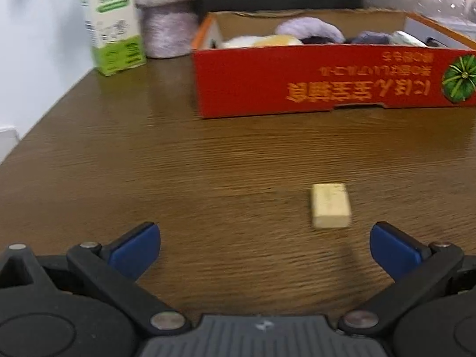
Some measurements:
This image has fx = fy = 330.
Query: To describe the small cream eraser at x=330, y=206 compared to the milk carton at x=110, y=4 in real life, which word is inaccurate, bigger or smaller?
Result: bigger
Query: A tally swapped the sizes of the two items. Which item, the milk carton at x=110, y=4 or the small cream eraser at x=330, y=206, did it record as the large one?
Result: the small cream eraser
